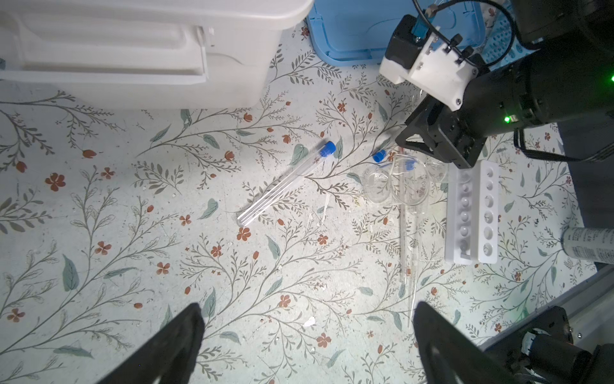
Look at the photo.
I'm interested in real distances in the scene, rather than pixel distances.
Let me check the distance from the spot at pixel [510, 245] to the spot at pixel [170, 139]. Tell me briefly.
Straight line: 56.4 cm.
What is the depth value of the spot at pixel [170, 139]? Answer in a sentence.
It's 25.7 cm away.
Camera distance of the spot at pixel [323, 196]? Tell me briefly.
30.2 cm from the camera.
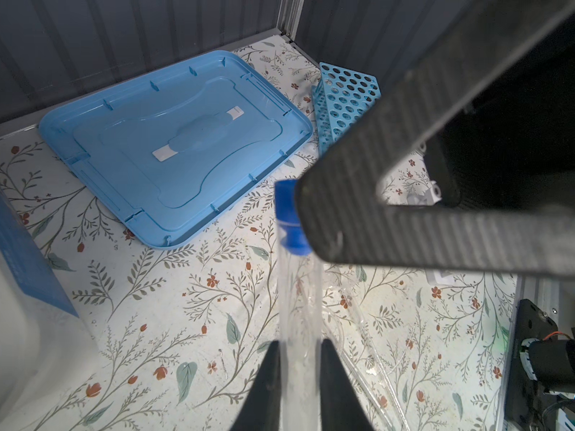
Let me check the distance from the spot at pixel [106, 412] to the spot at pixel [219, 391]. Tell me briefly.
Straight line: 9.9 cm.
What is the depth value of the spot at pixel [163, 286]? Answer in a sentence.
It's 29.0 cm away.
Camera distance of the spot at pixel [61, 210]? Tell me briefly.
29.9 cm from the camera.
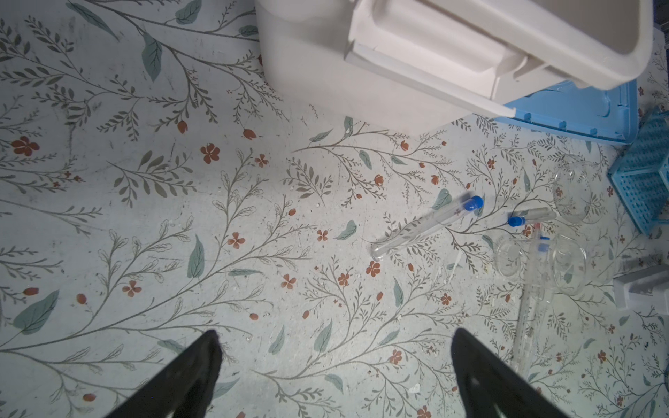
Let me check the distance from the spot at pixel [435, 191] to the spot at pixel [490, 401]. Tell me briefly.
Straight line: 24.4 cm.
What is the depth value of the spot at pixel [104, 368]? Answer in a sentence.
It's 18.7 cm away.
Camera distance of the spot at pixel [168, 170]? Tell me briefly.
20.8 cm from the camera.
